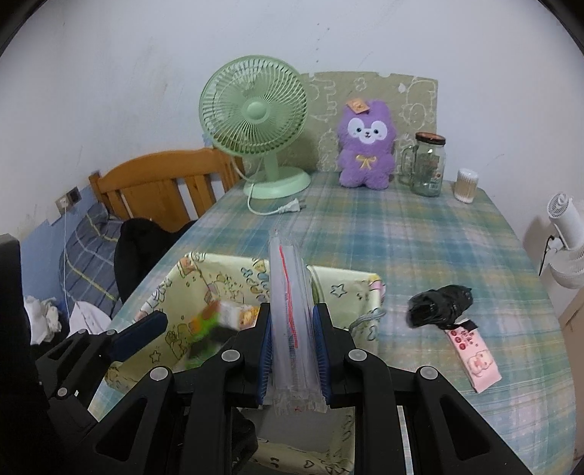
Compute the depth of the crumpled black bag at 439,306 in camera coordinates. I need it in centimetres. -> 19.8 centimetres
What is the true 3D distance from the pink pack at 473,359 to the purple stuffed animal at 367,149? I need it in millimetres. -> 450 millimetres
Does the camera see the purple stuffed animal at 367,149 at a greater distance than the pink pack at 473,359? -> yep
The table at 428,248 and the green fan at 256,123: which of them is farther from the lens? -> the green fan
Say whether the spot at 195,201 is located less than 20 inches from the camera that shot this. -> nope
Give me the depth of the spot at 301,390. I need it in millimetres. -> 83 millimetres
